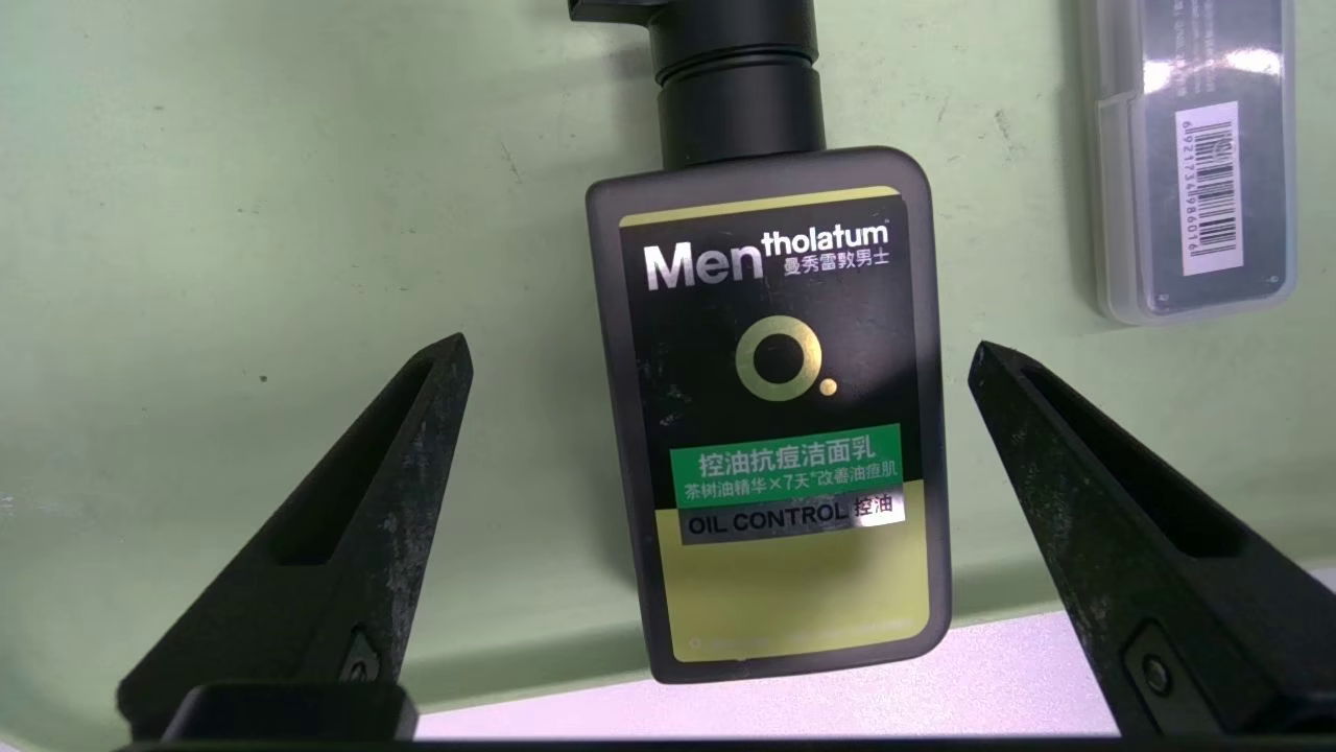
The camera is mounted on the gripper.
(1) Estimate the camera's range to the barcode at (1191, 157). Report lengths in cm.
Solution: 13.8 cm
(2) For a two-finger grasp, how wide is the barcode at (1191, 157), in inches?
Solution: 0.5 in
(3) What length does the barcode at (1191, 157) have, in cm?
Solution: 3.4 cm
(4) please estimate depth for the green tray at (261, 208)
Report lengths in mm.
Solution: 154 mm
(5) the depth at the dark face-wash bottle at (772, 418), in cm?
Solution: 12.5 cm
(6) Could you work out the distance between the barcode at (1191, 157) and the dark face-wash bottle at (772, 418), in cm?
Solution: 10.5 cm
